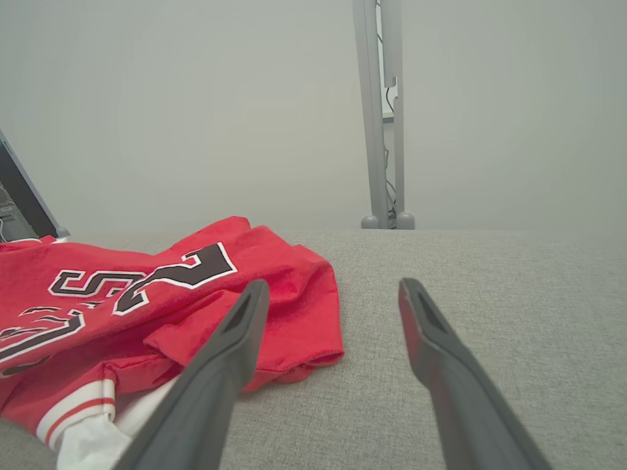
- From where the camera stands, is the spot at pixel [104, 228] or the spot at pixel [225, 253] closer? Tell me briefly.
- Closer: the spot at pixel [225, 253]
- camera distance: the spot at pixel [308, 231] less than the spot at pixel [340, 356]? Answer yes or no.
- no
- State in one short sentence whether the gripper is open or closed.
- The gripper is open.
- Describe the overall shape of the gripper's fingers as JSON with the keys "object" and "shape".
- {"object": "gripper fingers", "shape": "long and tapered with rounded tips"}
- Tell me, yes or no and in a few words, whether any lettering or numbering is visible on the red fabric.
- Yes, it has printed characters.
